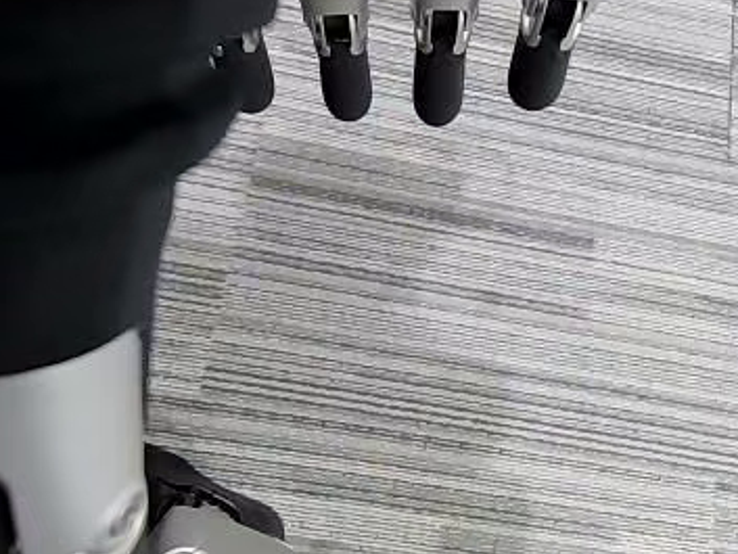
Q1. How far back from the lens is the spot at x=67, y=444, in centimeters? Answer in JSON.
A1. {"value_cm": 6.7}

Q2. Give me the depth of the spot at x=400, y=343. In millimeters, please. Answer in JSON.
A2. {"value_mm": 545}

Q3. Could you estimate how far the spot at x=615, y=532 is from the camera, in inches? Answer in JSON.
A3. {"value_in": 20.9}

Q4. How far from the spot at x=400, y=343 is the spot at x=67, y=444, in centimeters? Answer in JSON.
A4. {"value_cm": 48.3}

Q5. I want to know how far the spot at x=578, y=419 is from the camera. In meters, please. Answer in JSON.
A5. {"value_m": 0.546}

